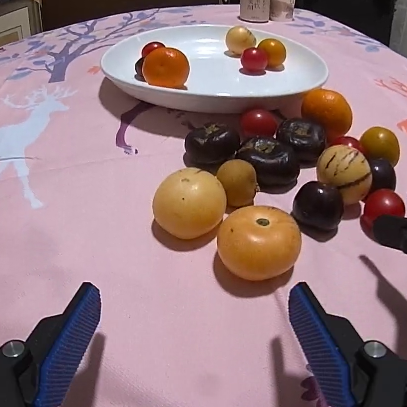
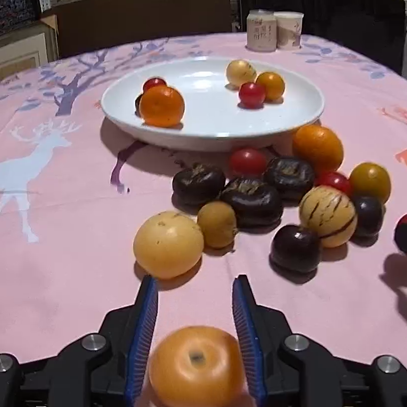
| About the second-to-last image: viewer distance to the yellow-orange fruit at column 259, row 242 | 15 cm. |
